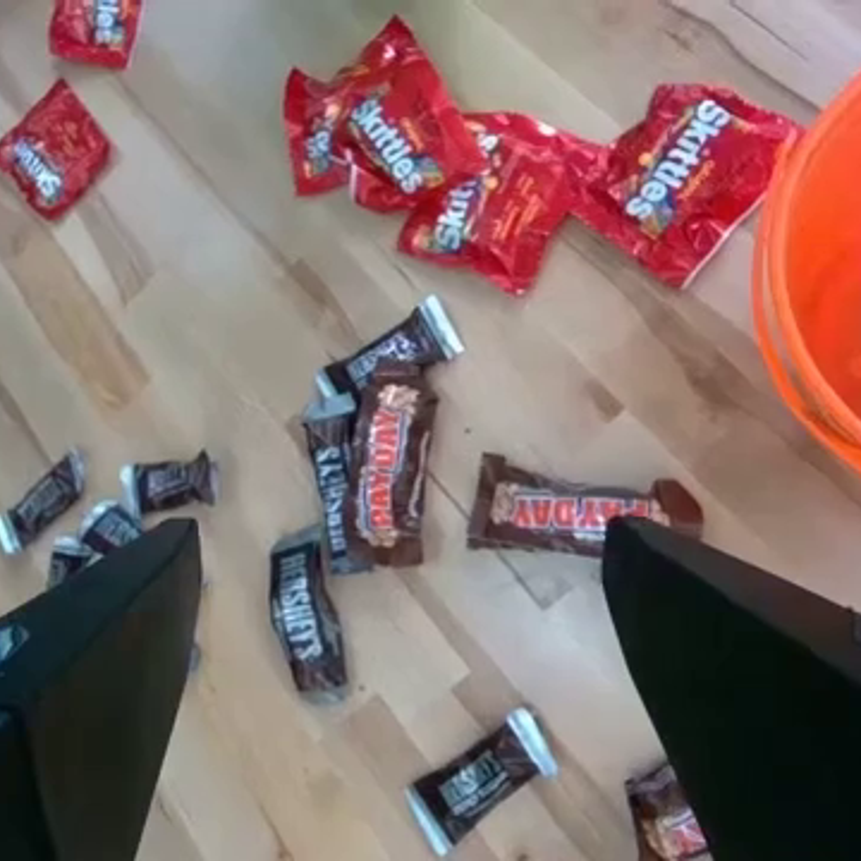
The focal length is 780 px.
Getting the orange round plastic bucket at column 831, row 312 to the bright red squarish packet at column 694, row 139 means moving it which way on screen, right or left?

left

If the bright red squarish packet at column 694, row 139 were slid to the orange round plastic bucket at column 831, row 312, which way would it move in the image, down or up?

down

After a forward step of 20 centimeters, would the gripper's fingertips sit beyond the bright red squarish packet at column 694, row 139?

no

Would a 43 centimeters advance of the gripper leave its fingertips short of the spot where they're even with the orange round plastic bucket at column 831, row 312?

no

